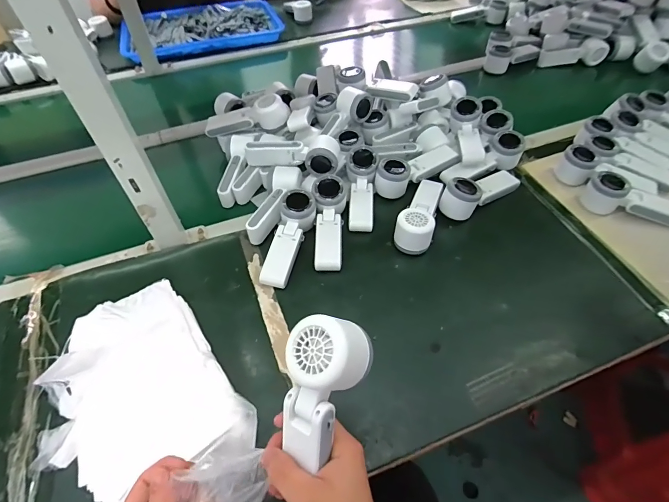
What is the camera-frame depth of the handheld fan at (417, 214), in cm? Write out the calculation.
Edge pixels: (426, 179), (408, 254)
True size across the view ≈ 12.8 cm
Apparent size = √((426 − 408)² + (254 − 179)²) = 77 px
Focal length ≈ 380 px
Distance from the camera = focal length × true size ÷ apparent size = 380 × 12.8 ÷ 77 = 63.2 cm
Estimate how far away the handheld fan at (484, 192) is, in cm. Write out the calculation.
Edge pixels: (439, 211), (505, 170)
True size across the view ≈ 13.3 cm
Apparent size = √((505 − 439)² + (211 − 170)²) = 78 px
Distance from the camera = focal length × true size ÷ apparent size = 380 × 13.3 ÷ 78 = 64.8 cm
